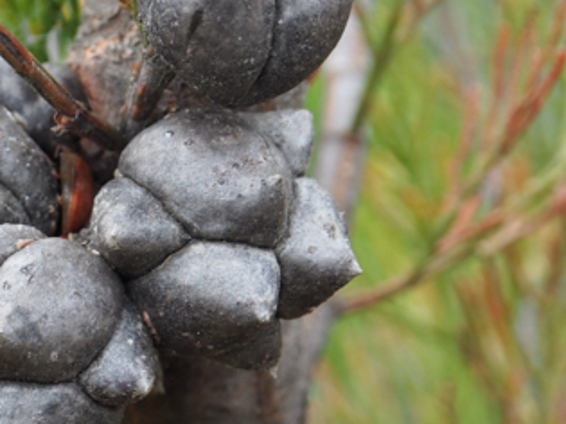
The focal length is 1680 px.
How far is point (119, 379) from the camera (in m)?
0.154
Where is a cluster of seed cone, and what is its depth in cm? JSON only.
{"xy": [148, 225], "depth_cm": 15.4}
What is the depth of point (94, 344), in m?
0.154
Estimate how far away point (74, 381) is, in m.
0.155
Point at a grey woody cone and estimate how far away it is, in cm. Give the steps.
Position in the image: (223, 230)
Edge pixels: (176, 112), (270, 363)
Apparent size = √((270 - 176)² + (363 - 112)²) = 268 px
Actual size ≈ 2.5 cm
Distance from the camera = focal length · actual size / apparent size = 1680 · 2.5 / 268 = 15.7 cm
